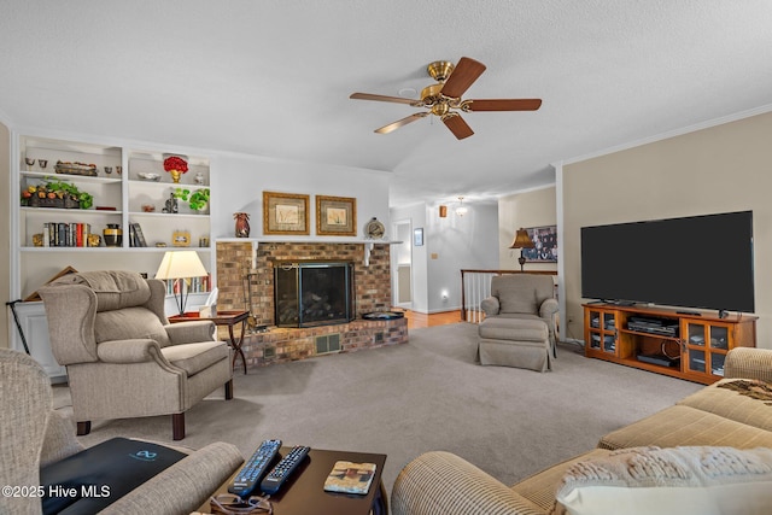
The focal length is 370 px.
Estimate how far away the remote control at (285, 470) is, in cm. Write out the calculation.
Opposite edges: (305, 446), (264, 494)
Actual size parallel to the image plane ≈ 18.6 cm
Size in the image = √((305 - 264)² + (494 - 446)²) = 63 px
Distance = focal length · actual size / size in the image = 370 · 18.6 / 63 = 109.2 cm
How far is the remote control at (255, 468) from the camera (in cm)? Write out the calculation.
Opposite edges: (275, 439), (237, 495)
Actual size parallel to the image plane ≈ 19.5 cm
Size in the image = √((275 - 237)² + (495 - 439)²) = 68 px
Distance = focal length · actual size / size in the image = 370 · 19.5 / 68 = 106.1 cm
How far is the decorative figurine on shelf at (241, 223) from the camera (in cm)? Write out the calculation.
Opposite edges: (241, 212), (243, 238)
Actual size parallel to the image plane ≈ 29.0 cm
Size in the image = √((243 - 241)² + (238 - 212)²) = 26 px
Distance = focal length · actual size / size in the image = 370 · 29.0 / 26 = 412.7 cm
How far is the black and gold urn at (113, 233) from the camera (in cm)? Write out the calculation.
Opposite edges: (112, 223), (112, 246)
Actual size parallel to the image plane ≈ 23.7 cm
Size in the image = 246 - 223 = 23 px
Distance = focal length · actual size / size in the image = 370 · 23.7 / 23 = 381.3 cm
